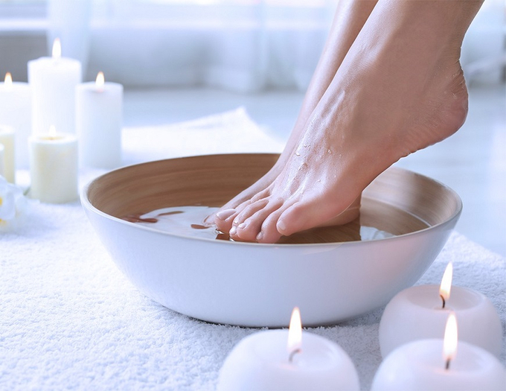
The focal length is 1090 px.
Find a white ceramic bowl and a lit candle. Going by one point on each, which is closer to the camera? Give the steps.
White ceramic bowl: at (266, 264), depth ≈ 95.3 cm
Lit candle: at (440, 366), depth ≈ 83.0 cm
Comparison: 83.0 < 95.3
Closer: lit candle
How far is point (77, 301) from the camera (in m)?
1.114
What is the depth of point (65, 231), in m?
1.360
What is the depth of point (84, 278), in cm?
117.8
